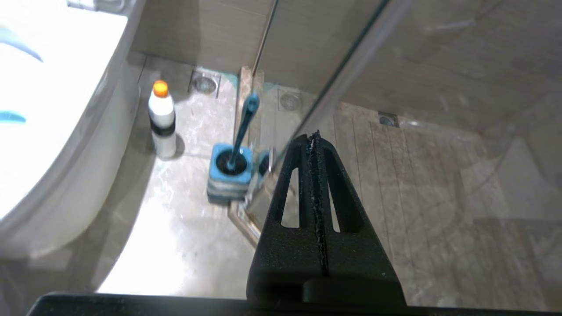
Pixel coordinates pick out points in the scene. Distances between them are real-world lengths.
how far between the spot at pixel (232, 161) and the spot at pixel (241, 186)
Roughly 67 mm.

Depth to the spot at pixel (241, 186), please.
Roughly 687 mm.

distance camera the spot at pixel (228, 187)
Roughly 683 mm.

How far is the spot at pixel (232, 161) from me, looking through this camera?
Roughly 664 mm.

